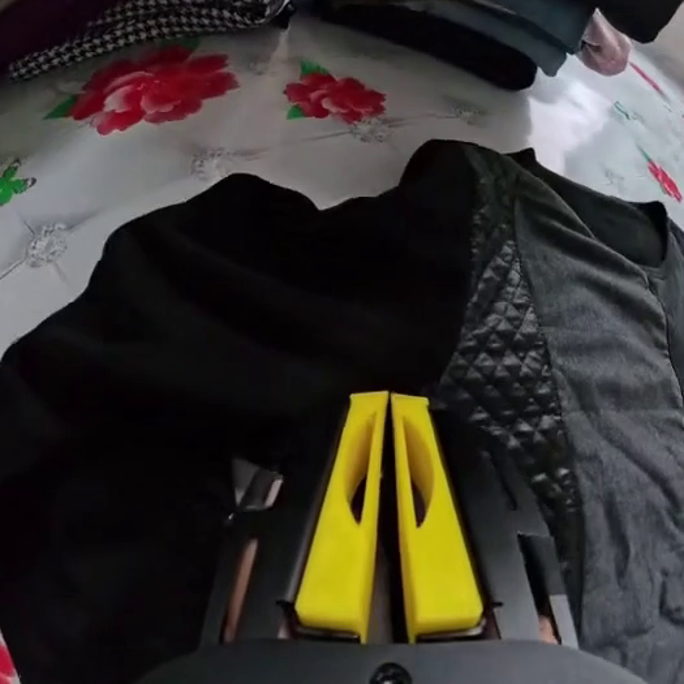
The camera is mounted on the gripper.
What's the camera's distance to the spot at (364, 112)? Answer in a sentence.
The range from the camera to the spot at (364, 112) is 23.8 centimeters.
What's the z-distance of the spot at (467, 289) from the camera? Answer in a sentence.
The camera is separated from the spot at (467, 289) by 16.6 centimeters.
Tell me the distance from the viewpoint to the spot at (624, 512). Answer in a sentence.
Seen from the camera, the spot at (624, 512) lies at a depth of 13.8 centimeters.
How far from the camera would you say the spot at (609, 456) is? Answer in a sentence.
Measured from the camera, the spot at (609, 456) is 14.9 centimeters away.
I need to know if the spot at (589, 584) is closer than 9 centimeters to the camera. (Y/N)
N
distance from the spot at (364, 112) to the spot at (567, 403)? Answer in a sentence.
Taking depth into account, the spot at (364, 112) and the spot at (567, 403) are 23.2 centimeters apart.
